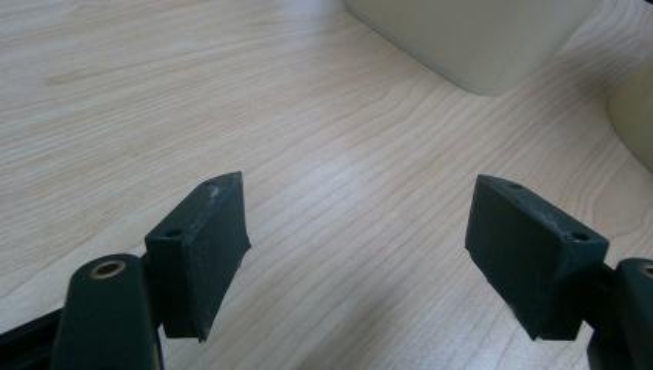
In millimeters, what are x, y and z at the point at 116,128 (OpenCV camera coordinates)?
(-97, -26, 153)

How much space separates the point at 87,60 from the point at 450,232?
203 mm

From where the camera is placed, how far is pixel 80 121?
0.15 meters

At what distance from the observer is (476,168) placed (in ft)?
0.57

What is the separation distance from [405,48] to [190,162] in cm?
16.0

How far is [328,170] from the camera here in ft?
0.52

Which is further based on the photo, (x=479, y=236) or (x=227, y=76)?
(x=227, y=76)

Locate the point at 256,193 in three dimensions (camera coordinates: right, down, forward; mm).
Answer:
(-30, 3, 144)

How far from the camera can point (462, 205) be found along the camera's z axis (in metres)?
0.16

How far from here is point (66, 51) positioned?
0.582 ft

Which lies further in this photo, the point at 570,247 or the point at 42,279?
the point at 42,279

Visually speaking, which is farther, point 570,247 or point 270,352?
point 270,352

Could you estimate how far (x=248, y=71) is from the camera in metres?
0.19

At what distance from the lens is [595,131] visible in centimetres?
20.8

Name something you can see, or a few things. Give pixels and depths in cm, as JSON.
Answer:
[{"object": "bare wooden table", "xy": [154, 93], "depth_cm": 17.0}]

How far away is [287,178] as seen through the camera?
0.15 metres

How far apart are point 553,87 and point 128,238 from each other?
0.27m

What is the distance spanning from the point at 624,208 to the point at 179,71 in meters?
0.25
